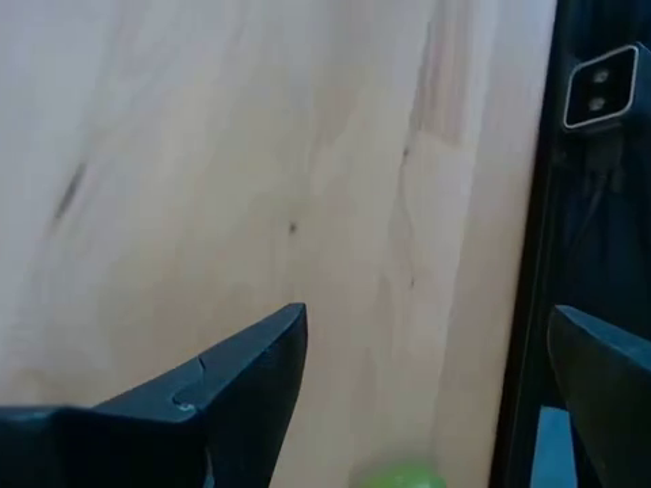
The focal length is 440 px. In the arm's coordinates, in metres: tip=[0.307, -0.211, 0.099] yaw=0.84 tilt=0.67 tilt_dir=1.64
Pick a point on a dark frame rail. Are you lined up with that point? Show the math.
Dark frame rail: pixel (529, 271)
Spot straight below the gripper: (285, 311)
Gap right in the image ≈ 0.156 m
Gap up in the image ≈ 0.022 m
Image right, in the arm's axes = (cos(yaw), sin(yaw)) = (cos(0.84), sin(0.84)) = (0.667, 0.745)
Image up, in the arm's axes = (-sin(yaw), cos(yaw)) = (-0.745, 0.667)
Move = gap right × image right + gap up × image up = 0.156 × (0.667, 0.745) + 0.022 × (-0.745, 0.667) = (0.088, 0.131) m
Target = tip + move = (0.307, -0.211) + (0.088, 0.131) = (0.395, -0.080) m
Length of the move = √(0.088² + 0.131²) = 0.158 m
Lined up (within 0.02 m)? 0.158 ≥ 0.02, so no
